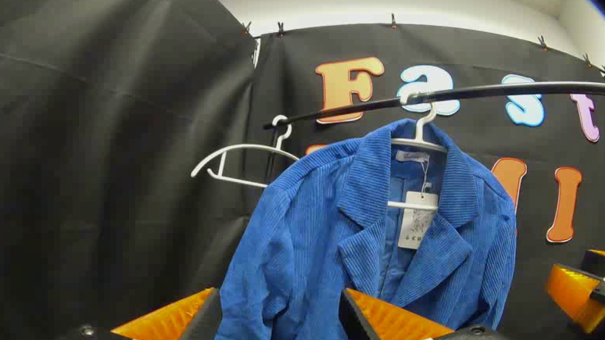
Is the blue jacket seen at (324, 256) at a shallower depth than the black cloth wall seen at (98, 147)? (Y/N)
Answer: Y
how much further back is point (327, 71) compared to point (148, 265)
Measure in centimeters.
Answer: Point (327, 71) sits 38.8cm further back.
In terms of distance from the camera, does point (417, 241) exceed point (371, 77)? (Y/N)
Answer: N
